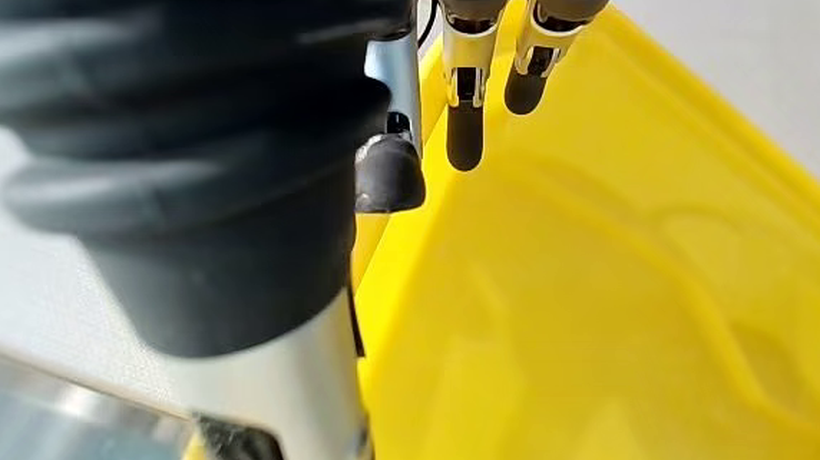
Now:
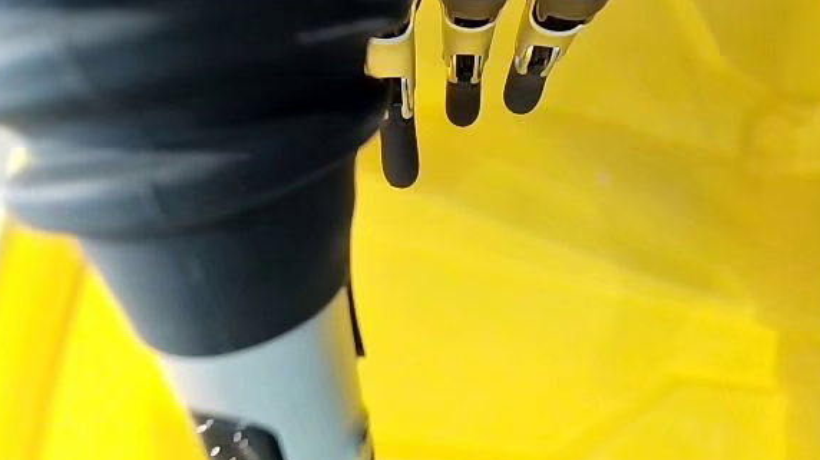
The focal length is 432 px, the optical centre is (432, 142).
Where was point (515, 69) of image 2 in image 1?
on the gripper
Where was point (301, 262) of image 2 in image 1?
on the gripper
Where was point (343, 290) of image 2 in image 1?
on the gripper
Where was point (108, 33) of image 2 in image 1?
on the gripper
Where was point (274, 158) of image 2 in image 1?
on the gripper
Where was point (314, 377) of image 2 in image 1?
on the gripper
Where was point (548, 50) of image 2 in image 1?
on the gripper
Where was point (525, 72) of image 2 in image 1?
on the gripper
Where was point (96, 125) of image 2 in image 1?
on the gripper
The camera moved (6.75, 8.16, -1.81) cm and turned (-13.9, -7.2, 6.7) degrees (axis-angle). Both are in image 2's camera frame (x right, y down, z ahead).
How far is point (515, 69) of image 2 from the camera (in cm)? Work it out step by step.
Match in image 1: it moves with the camera, so can't triangulate
Estimated depth ≈ 14.6 cm
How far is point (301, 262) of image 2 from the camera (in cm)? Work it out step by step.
Match in image 1: it moves with the camera, so can't triangulate
Estimated depth ≈ 6.2 cm
